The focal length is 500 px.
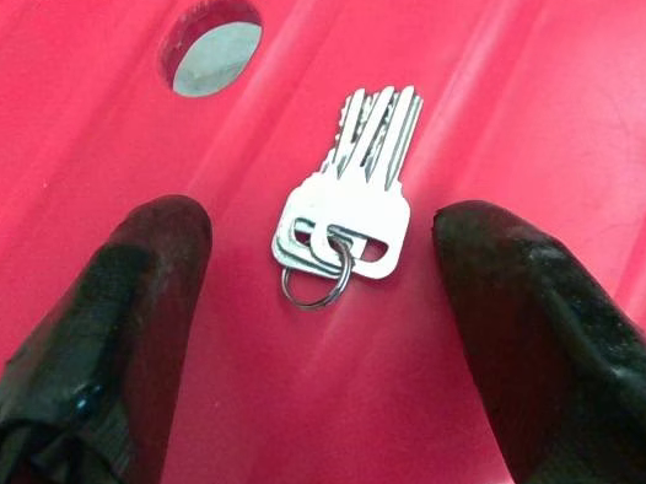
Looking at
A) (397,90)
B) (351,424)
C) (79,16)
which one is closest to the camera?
(351,424)

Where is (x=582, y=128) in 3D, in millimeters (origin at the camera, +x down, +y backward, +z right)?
(-25, -108, 57)

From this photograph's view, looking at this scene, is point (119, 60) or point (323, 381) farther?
point (119, 60)

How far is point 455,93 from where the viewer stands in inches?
4.51

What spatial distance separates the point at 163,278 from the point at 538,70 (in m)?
0.096

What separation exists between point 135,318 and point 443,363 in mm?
61

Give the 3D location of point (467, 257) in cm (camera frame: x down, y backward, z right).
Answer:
(0.3, -8.6, 2.5)

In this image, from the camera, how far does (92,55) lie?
133 mm

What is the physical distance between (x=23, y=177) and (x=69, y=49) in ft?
0.129

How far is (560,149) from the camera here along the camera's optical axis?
0.354 ft

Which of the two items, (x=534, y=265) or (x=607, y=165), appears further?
(x=607, y=165)

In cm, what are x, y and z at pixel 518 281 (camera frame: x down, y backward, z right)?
(0.6, -7.0, 2.7)

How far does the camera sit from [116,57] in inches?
5.20

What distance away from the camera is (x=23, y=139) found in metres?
0.129

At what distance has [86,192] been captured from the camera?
0.398 ft

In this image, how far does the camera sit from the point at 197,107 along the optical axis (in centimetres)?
12.4

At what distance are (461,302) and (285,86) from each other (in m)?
0.069

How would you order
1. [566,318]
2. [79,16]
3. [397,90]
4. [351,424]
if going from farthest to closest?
[79,16] → [397,90] → [351,424] → [566,318]

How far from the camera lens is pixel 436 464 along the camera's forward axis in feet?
0.293

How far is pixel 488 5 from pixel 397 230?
0.062 m

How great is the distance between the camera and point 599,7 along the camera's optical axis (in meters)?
0.115

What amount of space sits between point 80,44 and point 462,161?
11.0 cm
